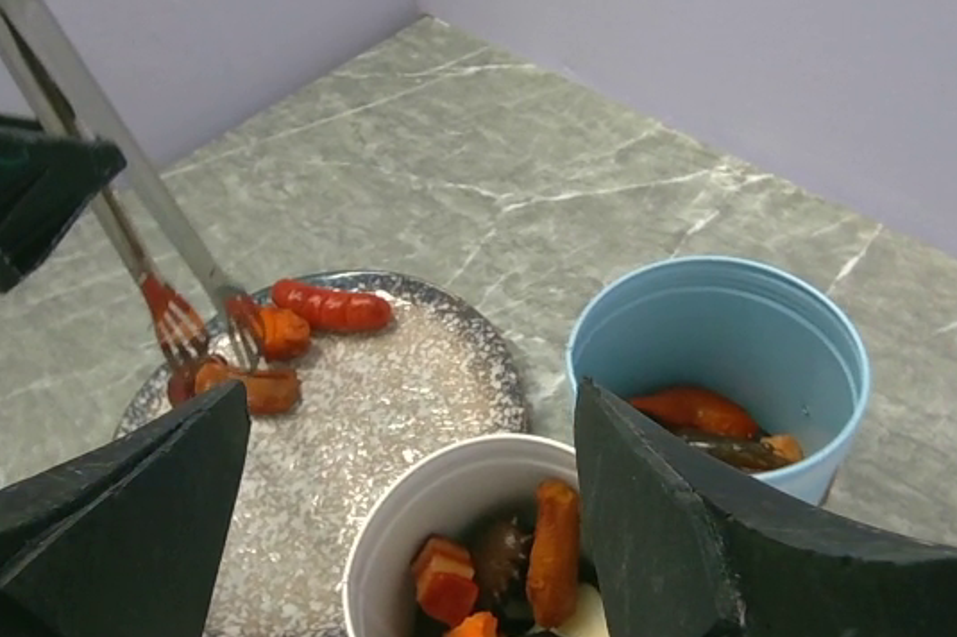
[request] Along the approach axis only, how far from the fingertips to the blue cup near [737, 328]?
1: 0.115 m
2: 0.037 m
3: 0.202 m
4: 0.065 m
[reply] 1
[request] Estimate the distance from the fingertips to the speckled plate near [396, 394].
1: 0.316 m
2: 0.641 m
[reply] 1
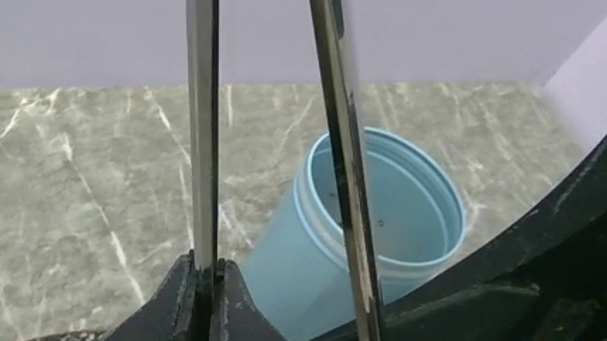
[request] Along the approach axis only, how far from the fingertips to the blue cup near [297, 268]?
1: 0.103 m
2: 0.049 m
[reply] 1
